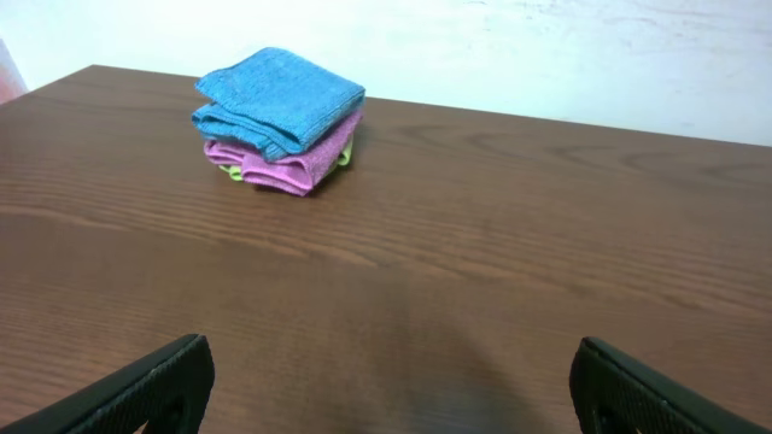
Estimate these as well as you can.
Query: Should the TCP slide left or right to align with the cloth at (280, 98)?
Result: left
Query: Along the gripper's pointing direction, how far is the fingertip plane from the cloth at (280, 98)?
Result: 0.317 m
